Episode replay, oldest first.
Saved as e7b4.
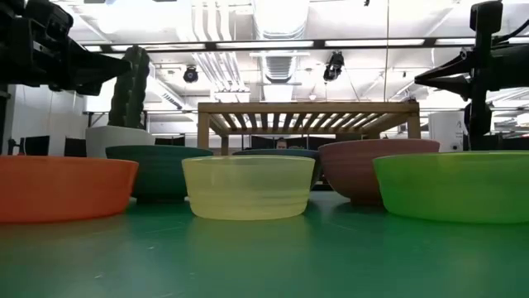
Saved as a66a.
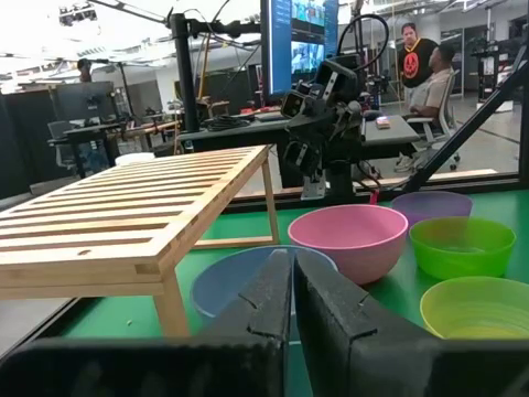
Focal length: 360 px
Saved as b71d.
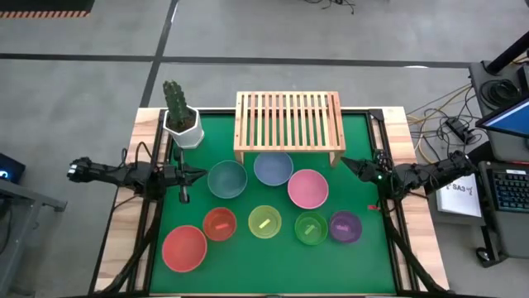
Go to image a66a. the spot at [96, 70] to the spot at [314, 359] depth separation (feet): 16
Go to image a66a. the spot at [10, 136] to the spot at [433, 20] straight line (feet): 19
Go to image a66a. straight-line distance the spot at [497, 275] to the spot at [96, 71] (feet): 18
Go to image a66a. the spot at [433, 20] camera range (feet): 14
